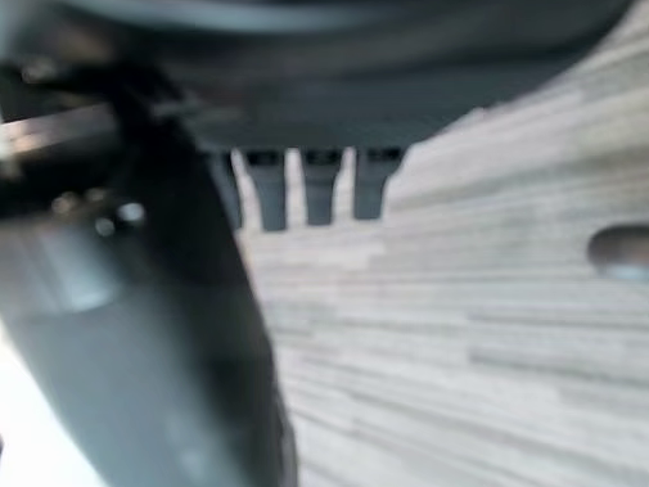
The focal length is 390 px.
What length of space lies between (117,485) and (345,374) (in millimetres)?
1013

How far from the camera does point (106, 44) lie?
4.6cm

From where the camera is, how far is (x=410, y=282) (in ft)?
2.892

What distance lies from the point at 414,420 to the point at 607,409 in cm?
38.7

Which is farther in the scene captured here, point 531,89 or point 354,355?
point 354,355

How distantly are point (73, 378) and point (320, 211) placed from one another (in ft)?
0.404

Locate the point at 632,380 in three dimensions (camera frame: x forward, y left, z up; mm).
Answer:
(578, -447, -199)

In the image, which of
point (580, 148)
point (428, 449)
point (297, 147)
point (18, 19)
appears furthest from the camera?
point (428, 449)

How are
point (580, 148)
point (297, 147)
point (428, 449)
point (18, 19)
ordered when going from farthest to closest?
point (428, 449), point (580, 148), point (297, 147), point (18, 19)

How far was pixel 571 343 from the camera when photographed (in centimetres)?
63.7

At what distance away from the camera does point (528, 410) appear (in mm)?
696

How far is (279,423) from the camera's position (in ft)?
0.291

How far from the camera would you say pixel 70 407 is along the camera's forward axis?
6.6 cm

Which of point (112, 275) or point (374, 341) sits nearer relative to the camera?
point (112, 275)

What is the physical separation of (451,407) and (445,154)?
1.704 feet

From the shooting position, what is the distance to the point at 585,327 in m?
0.619

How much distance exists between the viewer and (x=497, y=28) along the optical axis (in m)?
0.048

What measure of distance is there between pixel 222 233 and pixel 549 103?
0.712 m

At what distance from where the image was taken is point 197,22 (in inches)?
1.71

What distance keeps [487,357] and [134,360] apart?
0.792 m

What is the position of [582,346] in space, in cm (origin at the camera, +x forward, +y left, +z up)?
(62.4, -40.6, -16.1)

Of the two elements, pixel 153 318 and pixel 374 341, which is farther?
pixel 374 341

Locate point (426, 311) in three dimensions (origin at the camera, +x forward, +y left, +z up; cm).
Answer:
(85.3, -22.0, -14.7)
